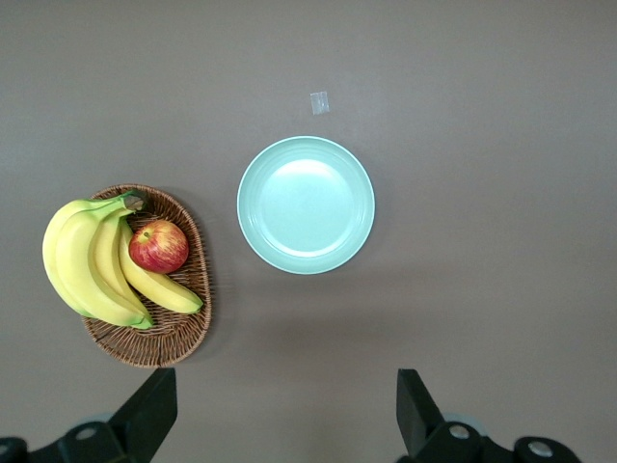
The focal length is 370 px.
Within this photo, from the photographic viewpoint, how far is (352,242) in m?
0.548

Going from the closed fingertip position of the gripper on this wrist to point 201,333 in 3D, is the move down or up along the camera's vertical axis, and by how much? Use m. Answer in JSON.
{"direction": "down", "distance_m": 0.084}

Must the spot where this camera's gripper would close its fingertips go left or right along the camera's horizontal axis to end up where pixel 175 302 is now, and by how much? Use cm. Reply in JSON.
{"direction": "left", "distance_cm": 18.5}

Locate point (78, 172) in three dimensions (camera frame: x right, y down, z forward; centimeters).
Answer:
(-36.0, -9.8, 57.2)

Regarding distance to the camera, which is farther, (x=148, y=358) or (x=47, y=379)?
(x=47, y=379)

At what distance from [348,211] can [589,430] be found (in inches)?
19.94

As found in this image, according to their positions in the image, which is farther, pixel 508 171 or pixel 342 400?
pixel 342 400

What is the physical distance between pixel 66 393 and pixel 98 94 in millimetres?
488

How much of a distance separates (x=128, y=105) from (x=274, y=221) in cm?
27.9

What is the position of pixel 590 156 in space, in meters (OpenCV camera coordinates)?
(0.401, -0.113, 0.532)

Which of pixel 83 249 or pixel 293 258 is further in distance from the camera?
pixel 293 258

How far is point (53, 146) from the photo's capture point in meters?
0.569

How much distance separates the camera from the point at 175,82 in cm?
54.8

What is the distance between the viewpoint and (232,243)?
574 mm

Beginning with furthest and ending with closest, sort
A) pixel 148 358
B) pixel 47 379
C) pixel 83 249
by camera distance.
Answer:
pixel 47 379 → pixel 148 358 → pixel 83 249

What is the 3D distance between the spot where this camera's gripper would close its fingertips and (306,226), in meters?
0.402

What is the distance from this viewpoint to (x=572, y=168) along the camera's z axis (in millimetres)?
535

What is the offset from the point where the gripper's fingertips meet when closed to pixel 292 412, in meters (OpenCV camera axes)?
(-0.020, 0.224, 0.438)

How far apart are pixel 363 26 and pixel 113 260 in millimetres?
480

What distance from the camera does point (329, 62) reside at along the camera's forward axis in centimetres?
53.4

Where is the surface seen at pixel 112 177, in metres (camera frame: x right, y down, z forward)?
(-0.306, -0.090, 0.570)

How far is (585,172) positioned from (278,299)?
1.604ft

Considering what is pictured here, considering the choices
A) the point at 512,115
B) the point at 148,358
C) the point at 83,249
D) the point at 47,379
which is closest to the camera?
the point at 83,249

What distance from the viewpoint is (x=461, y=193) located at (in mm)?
547

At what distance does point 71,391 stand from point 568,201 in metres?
0.838

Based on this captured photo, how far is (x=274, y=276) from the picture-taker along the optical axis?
57.7 centimetres

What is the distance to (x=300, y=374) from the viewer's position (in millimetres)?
593
